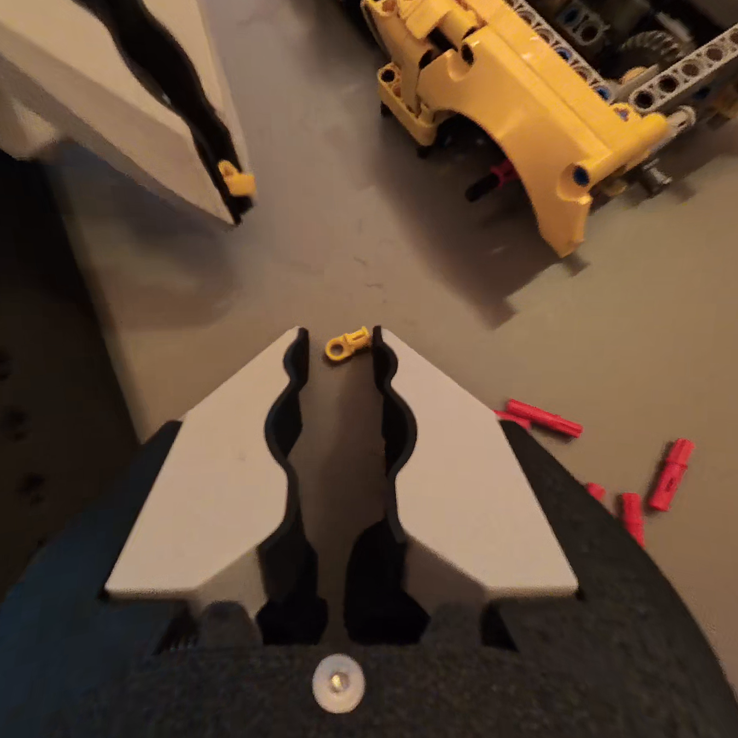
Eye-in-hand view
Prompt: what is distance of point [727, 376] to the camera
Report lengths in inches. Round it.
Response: 6 in

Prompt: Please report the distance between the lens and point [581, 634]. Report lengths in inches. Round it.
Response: 2 in

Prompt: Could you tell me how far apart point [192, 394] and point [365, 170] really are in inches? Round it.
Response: 4 in

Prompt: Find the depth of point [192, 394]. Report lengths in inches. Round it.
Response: 6 in

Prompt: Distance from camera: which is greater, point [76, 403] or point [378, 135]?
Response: point [378, 135]

